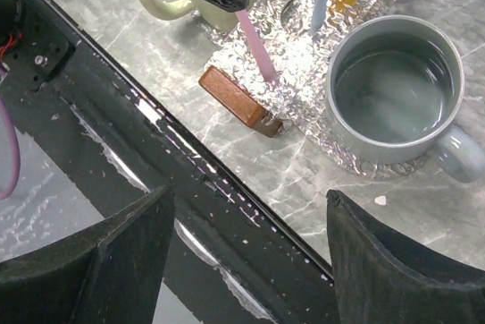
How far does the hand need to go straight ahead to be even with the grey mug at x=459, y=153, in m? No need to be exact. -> Approximately 0.08 m.
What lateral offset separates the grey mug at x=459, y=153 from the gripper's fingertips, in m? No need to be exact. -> Right: 0.14 m.
